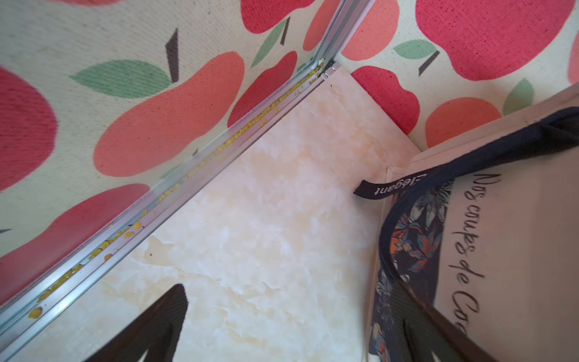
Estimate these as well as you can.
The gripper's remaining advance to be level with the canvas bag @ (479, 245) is 7 centimeters.
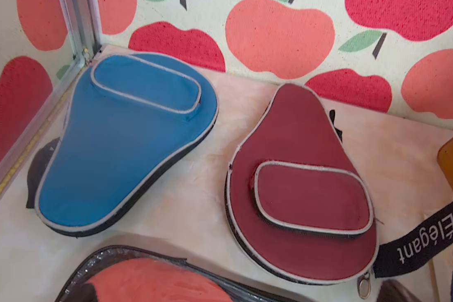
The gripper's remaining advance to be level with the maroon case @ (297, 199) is 19 centimeters.
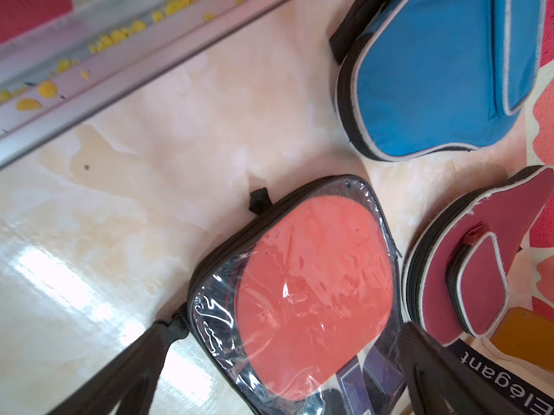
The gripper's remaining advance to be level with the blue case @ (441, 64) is 15 centimeters.
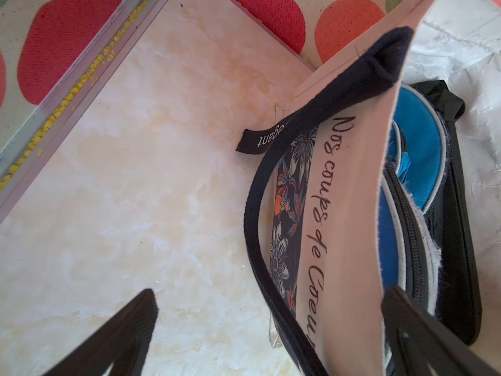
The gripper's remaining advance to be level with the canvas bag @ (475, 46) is 18 centimeters.
